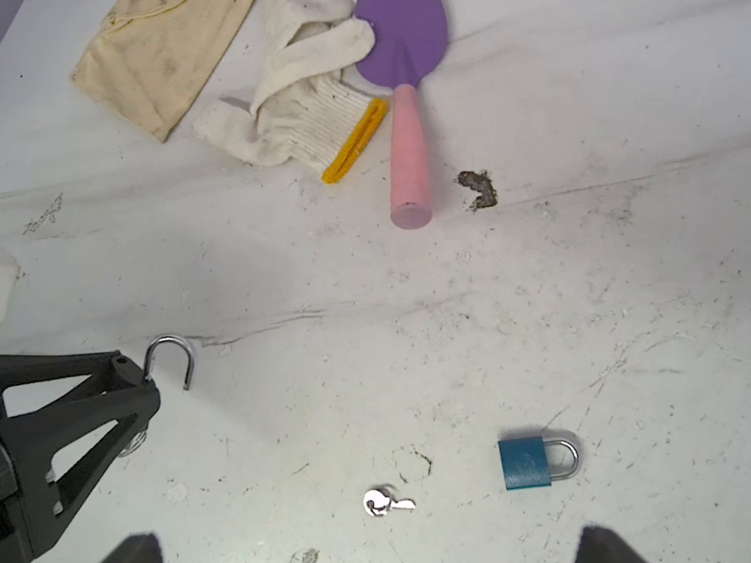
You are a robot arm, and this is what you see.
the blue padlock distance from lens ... 27.9cm
